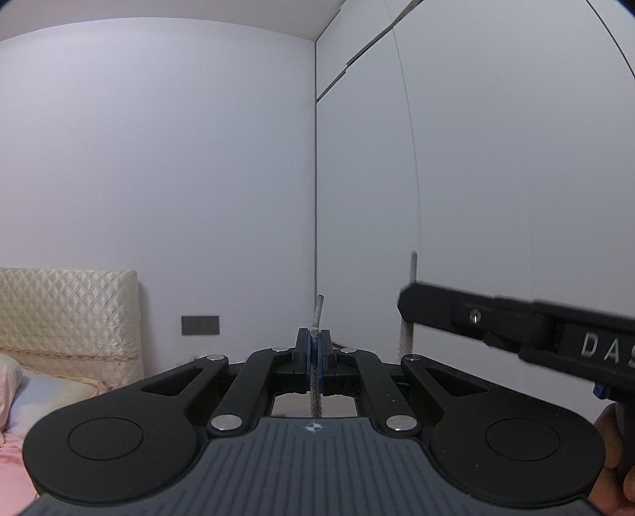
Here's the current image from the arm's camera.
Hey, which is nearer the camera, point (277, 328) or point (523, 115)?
point (523, 115)
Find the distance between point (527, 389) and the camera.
about 18.5 inches
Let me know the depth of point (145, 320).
about 44.1 inches
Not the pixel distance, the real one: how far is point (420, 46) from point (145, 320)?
about 59.2 inches
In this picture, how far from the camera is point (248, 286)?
about 52.5 inches
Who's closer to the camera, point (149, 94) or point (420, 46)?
point (420, 46)
